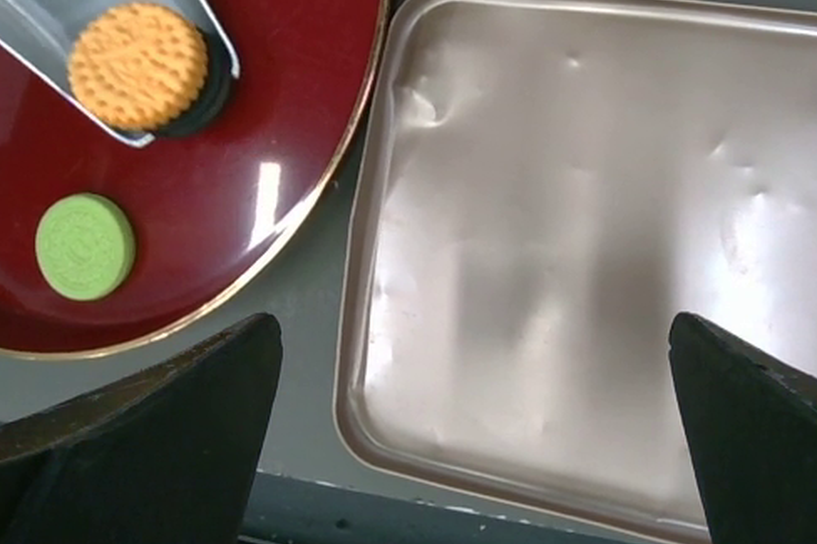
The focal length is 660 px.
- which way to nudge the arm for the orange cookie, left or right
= left
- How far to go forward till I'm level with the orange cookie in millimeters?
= 120
